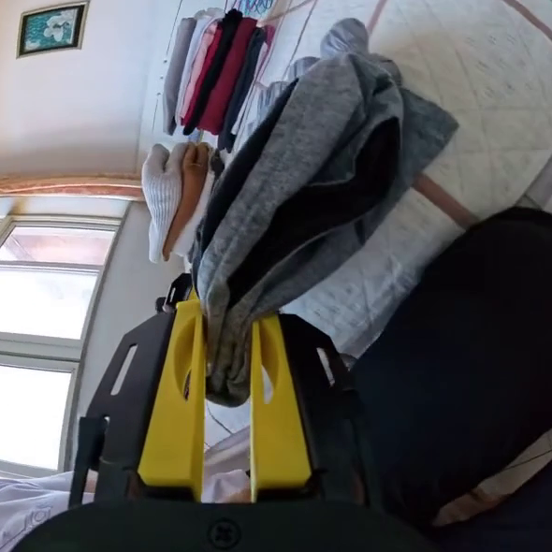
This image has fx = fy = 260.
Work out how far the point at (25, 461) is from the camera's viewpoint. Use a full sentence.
The point at (25, 461) has a depth from the camera of 29in.
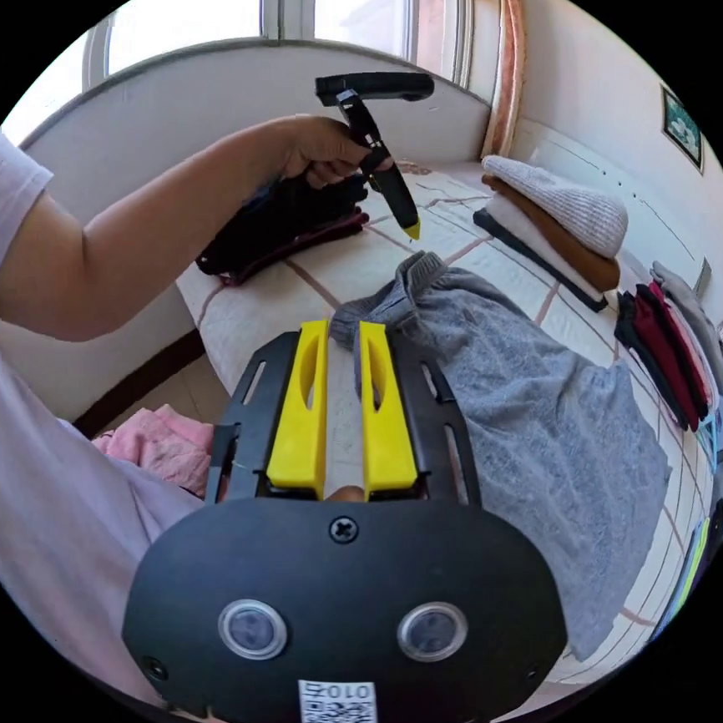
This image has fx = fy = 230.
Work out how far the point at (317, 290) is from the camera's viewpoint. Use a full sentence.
The point at (317, 290) has a depth from the camera of 13in.
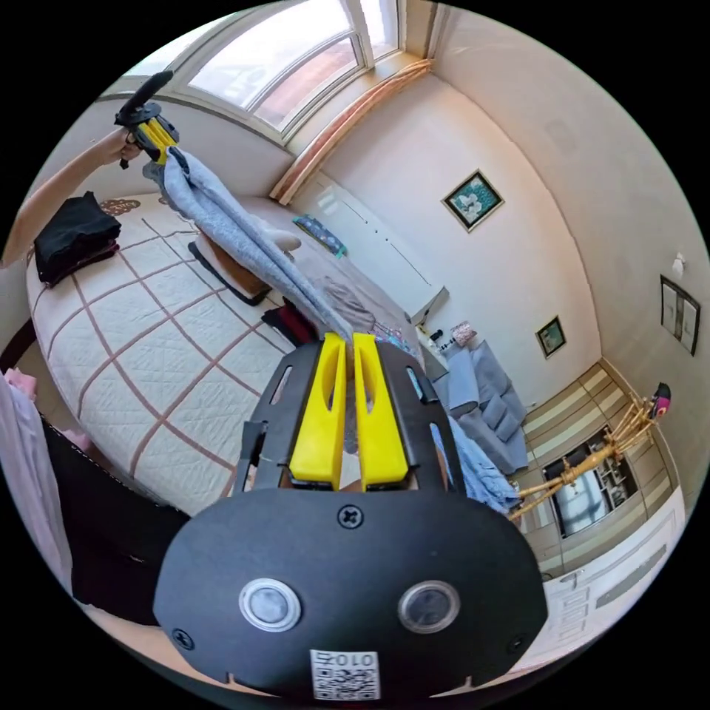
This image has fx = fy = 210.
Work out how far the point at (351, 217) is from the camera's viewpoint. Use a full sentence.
The point at (351, 217) has a depth from the camera of 72in.
